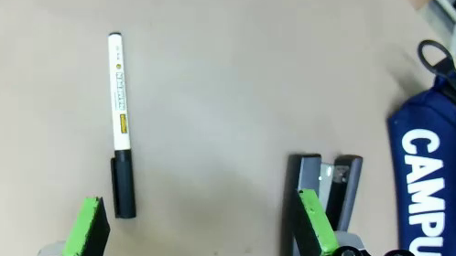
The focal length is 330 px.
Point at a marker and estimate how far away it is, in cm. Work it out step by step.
Pixel: (121, 165)
Edges: (111, 34), (125, 218)
Size in the image = sqrt((125 - 111)^2 + (218 - 34)^2) = 185 px
Physical size ≈ 13.6 cm
Depth = focal length * physical size / size in the image = 330 * 13.6 / 185 = 24.3 cm
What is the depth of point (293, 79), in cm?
26.0
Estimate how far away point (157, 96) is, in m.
0.247
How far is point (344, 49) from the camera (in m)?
0.269
